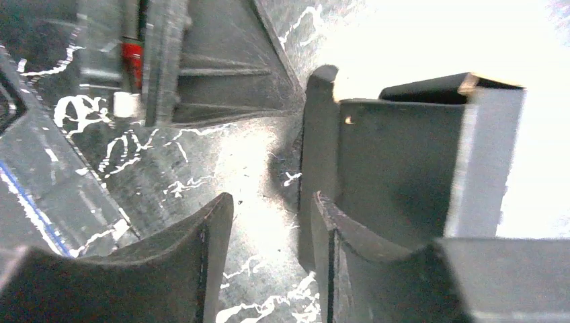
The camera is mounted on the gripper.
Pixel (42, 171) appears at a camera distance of 23.5 cm.
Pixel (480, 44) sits 18.0 cm from the camera.
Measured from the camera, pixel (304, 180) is 20.9 cm away.
